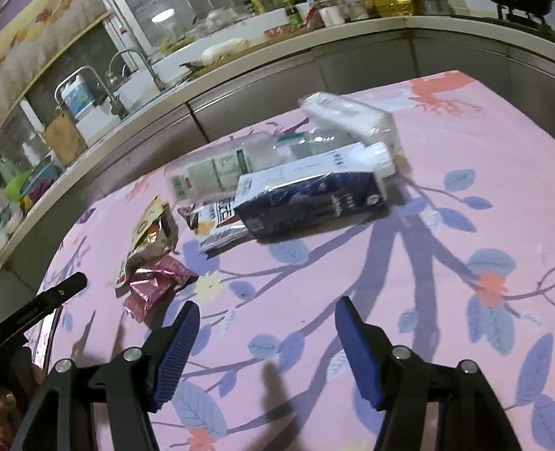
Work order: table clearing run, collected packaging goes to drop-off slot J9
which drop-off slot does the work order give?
J9
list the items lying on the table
dark blue box, clear plastic containers, crumpled wrappers
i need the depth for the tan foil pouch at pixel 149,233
Approximately 10.7 in.
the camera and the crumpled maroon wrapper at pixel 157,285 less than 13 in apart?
yes
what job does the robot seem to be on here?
probably clearing packaging off a table
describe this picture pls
A dark blue box, clear plastic containers and crumpled wrappers lie on a pink leaf-patterned tablecloth, with black gripper fingers in front and a kitchen counter and sink behind.
